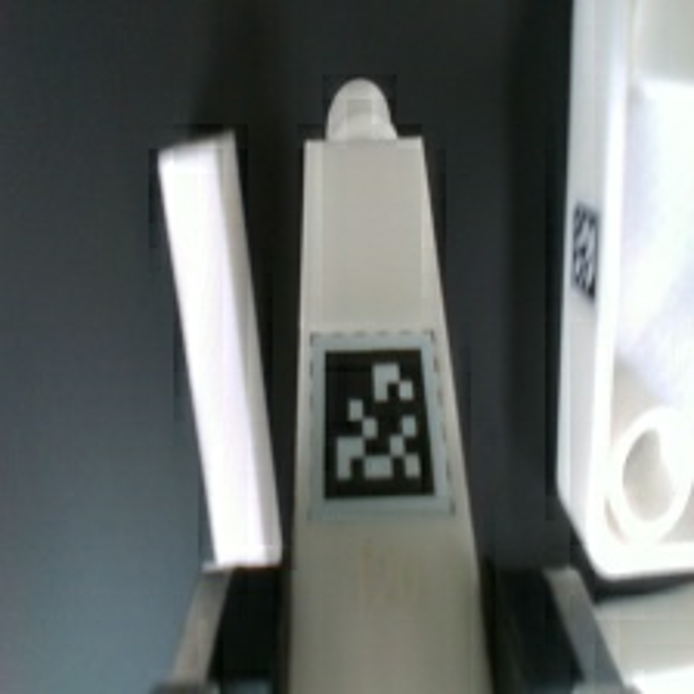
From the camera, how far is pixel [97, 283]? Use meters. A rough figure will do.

Approx. 0.21 meters.

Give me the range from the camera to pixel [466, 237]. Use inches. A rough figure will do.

Approx. 8 inches.

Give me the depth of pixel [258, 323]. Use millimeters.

Approx. 213 millimeters.

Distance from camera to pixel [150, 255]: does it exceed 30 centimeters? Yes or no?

No.

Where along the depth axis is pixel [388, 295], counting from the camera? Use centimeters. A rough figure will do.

Approx. 9 centimeters.

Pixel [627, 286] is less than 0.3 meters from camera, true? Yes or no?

Yes.

